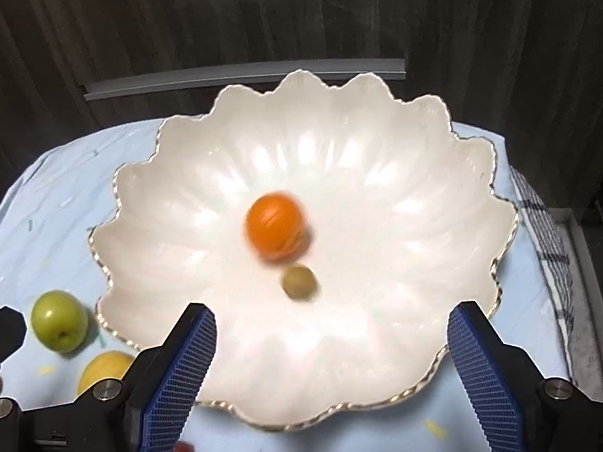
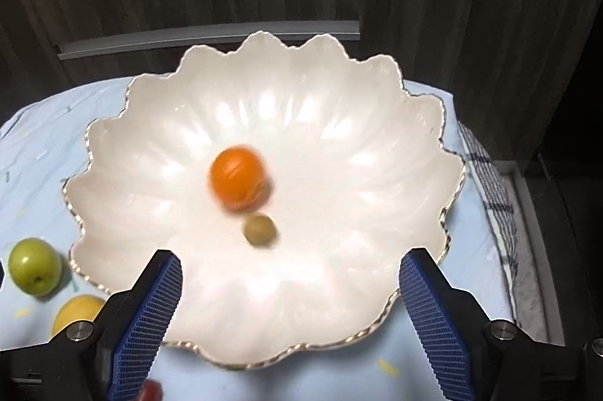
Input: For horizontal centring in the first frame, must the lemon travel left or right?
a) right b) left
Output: a) right
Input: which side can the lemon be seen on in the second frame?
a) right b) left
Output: b) left
